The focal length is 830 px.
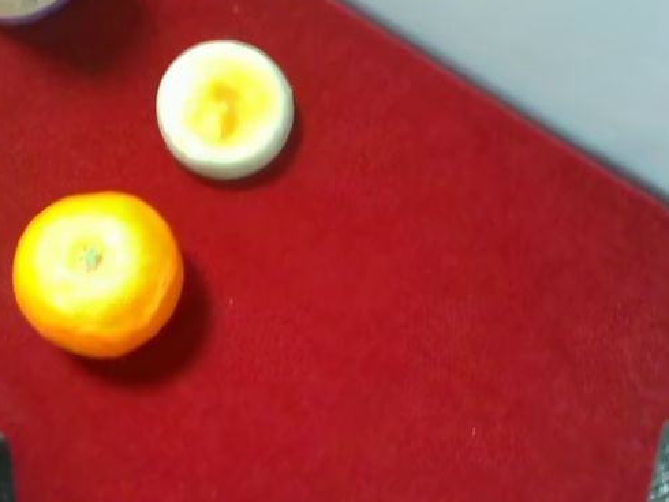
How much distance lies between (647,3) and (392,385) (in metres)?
0.21

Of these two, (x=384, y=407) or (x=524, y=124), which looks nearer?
(x=384, y=407)

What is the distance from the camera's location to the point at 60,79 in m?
0.44

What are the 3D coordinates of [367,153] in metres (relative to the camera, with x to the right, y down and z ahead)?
(0.018, -0.052, 0.445)

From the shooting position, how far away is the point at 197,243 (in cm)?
42.1

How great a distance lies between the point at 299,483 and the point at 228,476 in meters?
0.03

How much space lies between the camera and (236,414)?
15.75 inches

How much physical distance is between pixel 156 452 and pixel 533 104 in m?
0.27

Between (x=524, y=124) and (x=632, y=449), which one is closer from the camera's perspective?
(x=632, y=449)

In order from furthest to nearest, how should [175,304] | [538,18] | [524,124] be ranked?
[524,124] > [538,18] > [175,304]

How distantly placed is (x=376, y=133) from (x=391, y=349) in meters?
0.12

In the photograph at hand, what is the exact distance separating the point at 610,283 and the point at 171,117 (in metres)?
0.24

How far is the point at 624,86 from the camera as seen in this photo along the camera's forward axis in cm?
42.5

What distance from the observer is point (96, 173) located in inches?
16.73

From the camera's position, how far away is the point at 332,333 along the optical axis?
0.42m

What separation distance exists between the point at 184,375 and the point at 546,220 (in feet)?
0.67

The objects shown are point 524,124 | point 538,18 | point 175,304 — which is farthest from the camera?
point 524,124

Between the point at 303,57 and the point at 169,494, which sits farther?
the point at 303,57

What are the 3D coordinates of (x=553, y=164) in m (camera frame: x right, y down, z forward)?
(0.118, -0.047, 0.455)

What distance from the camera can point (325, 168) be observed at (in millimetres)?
440

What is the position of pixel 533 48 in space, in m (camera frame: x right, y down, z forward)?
(0.102, -0.105, 0.438)

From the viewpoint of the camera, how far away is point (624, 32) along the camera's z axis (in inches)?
15.75

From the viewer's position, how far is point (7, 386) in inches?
15.42
